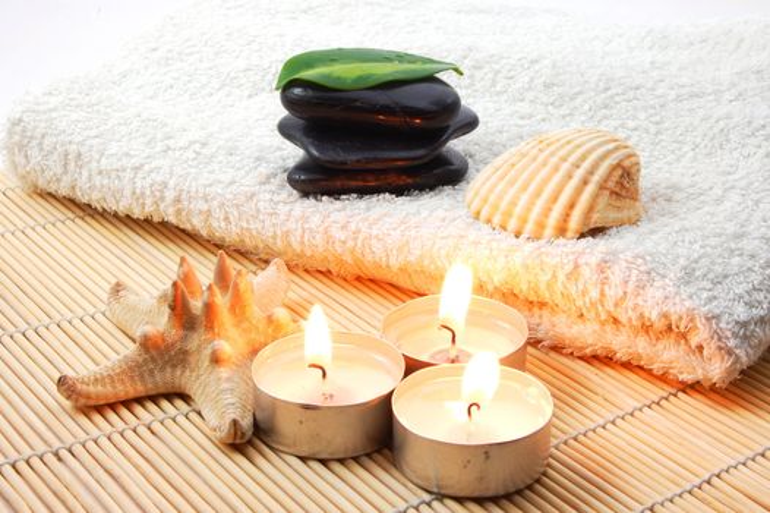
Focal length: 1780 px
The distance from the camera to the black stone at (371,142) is 52.0 cm.
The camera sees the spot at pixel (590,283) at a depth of 47.2 cm.
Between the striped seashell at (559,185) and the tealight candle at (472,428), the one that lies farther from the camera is the striped seashell.
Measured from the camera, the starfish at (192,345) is 45.5 cm away.
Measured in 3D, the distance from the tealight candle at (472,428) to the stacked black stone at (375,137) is 12.4 cm.
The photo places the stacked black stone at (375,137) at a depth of 52.1 cm.
